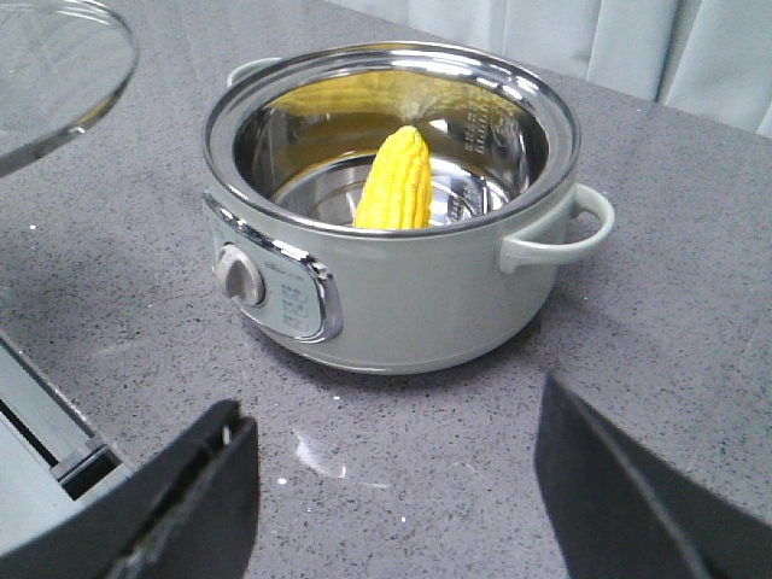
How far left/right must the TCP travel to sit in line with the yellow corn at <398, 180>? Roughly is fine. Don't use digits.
six millimetres right

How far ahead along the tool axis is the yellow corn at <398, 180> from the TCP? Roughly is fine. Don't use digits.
three hundred three millimetres

